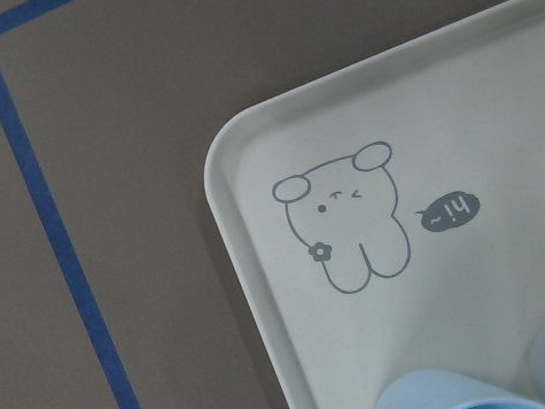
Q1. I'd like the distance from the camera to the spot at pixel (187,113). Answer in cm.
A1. 26.5cm

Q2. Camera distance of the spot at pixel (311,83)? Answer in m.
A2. 0.253m

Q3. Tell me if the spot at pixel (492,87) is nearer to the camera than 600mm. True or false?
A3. true

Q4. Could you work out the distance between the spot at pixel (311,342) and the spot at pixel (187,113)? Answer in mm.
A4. 127mm

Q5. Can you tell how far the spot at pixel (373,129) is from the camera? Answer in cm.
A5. 26.0cm

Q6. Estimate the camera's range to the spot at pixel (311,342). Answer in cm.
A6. 25.4cm

